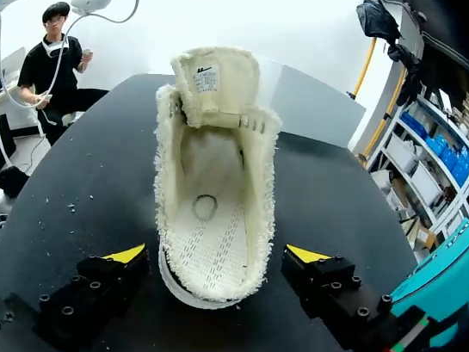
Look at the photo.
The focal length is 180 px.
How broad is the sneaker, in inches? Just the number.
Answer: 3.0
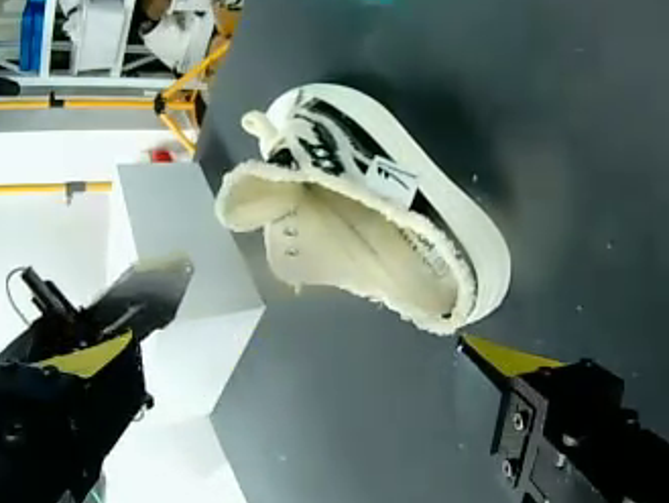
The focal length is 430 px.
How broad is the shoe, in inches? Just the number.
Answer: 5.0
